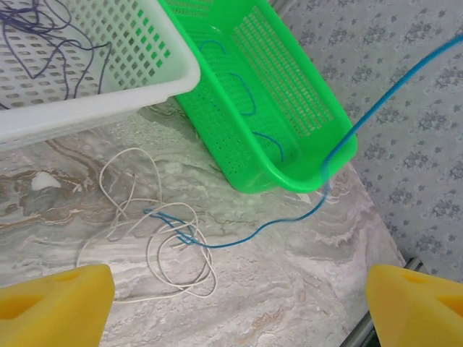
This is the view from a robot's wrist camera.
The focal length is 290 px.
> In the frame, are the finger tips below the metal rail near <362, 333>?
No.
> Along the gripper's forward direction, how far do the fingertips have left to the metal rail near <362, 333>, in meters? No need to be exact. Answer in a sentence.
Only counting the approach direction, the metal rail near <362, 333> is forward of the fingertip plane by 0.19 m.
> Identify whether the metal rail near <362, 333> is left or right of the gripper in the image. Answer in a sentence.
To bring the tool in line with the metal rail near <362, 333>, nudge it right.
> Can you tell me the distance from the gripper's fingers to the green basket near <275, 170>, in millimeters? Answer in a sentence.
The distance separating the green basket near <275, 170> from the fingertips is 211 mm.
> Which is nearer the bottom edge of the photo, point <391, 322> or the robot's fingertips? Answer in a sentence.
Point <391, 322> is closer to the bottom edge than the robot's fingertips.
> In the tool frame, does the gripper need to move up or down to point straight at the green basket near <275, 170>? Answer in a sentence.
For pointing at the green basket near <275, 170>, the required vertical shift in the gripper's own frame is down.
